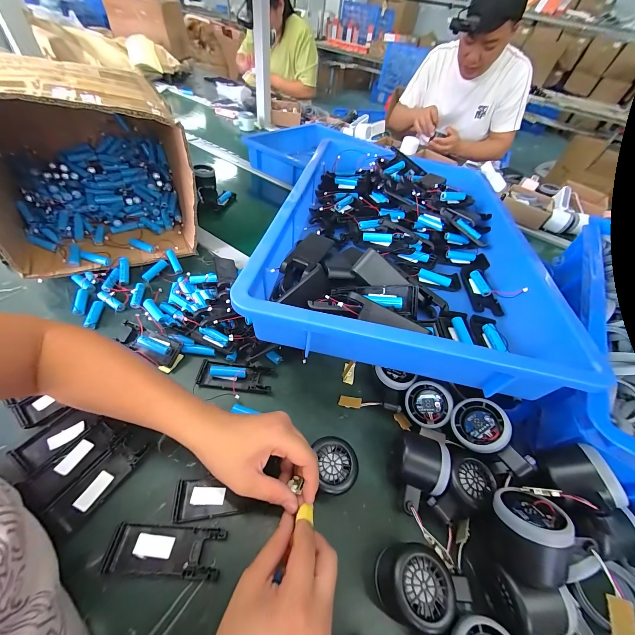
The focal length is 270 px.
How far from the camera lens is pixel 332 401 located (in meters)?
0.382

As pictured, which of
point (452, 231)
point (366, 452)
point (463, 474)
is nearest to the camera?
point (463, 474)

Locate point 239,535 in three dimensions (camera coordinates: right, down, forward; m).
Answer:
(-0.081, 0.225, 0.278)

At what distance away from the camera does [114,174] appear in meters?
0.574

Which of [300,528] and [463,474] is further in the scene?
[463,474]

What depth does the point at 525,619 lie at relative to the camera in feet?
0.763

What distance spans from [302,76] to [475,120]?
3.118 ft

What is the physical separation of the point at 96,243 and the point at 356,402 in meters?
0.556

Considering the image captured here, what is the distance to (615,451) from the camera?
0.273 m

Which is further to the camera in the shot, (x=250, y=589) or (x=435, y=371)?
(x=435, y=371)

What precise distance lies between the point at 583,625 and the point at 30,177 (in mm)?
999

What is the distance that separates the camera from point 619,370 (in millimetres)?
338

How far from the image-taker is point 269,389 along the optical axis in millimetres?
373

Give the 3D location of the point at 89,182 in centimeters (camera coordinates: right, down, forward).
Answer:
(-47.5, -28.1, 56.0)

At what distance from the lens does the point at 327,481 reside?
0.910ft

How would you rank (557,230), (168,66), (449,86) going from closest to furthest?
1. (557,230)
2. (449,86)
3. (168,66)

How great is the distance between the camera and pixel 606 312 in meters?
0.410

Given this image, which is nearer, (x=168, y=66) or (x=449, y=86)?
(x=449, y=86)

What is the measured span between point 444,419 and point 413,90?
4.928 feet

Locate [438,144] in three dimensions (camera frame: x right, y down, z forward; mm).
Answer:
(484, -692, 1076)

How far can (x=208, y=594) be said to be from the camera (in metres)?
0.247

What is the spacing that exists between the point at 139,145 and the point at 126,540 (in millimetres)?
694

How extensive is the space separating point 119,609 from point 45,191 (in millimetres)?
646
